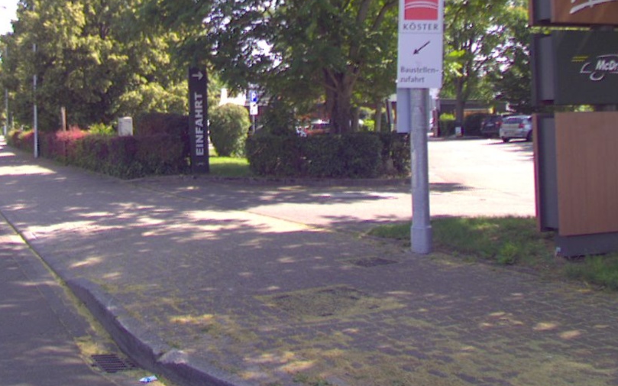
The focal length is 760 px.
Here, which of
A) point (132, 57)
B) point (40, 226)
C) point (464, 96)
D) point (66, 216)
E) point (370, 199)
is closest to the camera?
point (40, 226)

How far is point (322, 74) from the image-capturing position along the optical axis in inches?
793

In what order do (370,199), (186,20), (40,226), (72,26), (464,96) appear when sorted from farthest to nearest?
(464,96) > (72,26) > (186,20) > (370,199) > (40,226)

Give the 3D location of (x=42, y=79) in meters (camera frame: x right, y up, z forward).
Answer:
(-11.74, 4.81, 32.08)

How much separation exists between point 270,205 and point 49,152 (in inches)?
727

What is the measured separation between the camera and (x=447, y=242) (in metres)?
8.54

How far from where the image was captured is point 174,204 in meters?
14.2

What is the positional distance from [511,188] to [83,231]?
10275 millimetres

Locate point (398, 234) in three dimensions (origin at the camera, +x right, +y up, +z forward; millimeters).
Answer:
(1002, -453, 9274)

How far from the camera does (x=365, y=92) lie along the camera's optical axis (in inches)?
781

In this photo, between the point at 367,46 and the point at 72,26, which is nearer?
the point at 367,46

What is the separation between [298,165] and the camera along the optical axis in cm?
1803

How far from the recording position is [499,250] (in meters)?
7.98

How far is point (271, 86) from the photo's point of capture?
20.1 meters

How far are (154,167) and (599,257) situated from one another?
1303 cm

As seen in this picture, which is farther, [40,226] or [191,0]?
[191,0]

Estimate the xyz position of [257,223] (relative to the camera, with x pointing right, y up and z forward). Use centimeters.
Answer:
(-77, -43, 1114)

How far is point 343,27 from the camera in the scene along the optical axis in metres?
18.7

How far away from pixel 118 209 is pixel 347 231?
5.38 m

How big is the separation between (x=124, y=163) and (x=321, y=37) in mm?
5872

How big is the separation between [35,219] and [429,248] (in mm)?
7370

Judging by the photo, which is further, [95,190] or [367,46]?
[367,46]

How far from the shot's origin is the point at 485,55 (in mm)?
56159
